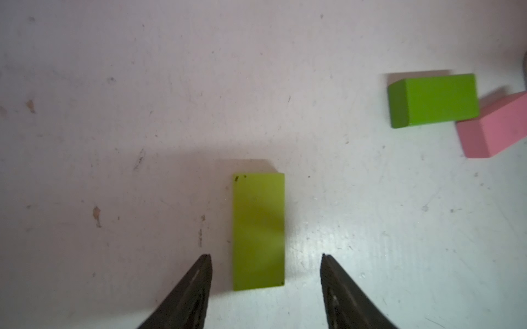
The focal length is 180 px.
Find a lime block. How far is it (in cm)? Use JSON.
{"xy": [258, 227], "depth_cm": 10.1}
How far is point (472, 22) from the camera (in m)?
0.143
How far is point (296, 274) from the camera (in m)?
0.119
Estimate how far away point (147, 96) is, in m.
0.103
